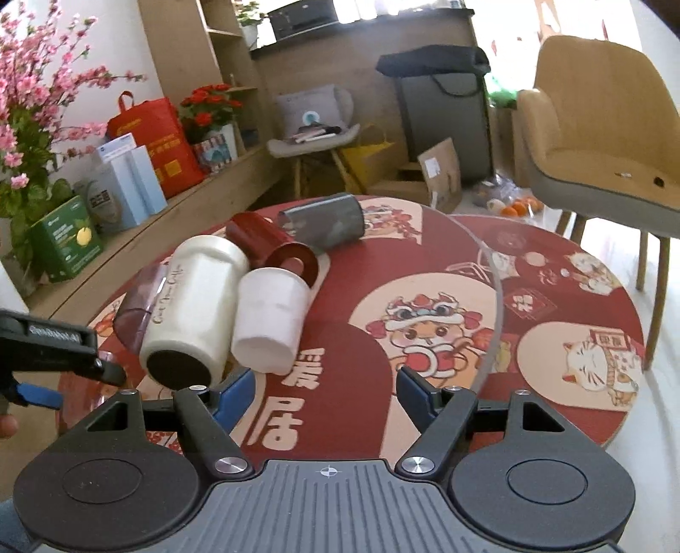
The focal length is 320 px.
longest extent of the small white cup at (272, 308): 8.3 centimetres.
breadth of the small white cup at (272, 308): 5.2 centimetres.
distance between the small white cup at (272, 308) and the cream coffee tumbler at (187, 337): 6.6 centimetres.
the cream coffee tumbler at (187, 337) camera distance: 20.8 centimetres.
